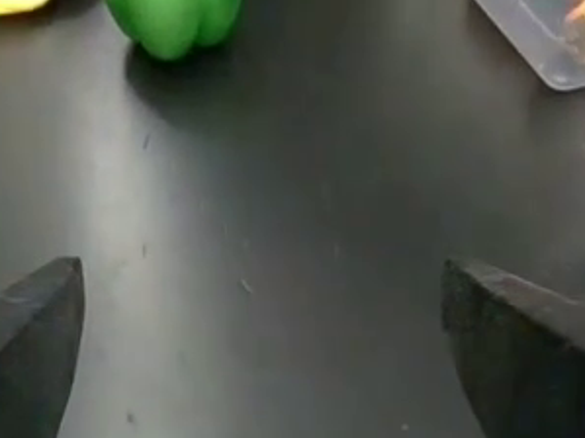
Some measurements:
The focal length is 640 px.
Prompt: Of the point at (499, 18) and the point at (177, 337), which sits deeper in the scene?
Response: The point at (499, 18) is further away.

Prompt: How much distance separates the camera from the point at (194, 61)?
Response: About 15.1 in.

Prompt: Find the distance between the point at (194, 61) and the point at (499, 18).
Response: 7.4 in

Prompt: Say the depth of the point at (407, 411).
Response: 10.6 in or so.

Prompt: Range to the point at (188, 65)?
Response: I'd say 15.0 in.

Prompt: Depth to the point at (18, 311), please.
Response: The point at (18, 311) sits about 3.2 in away.

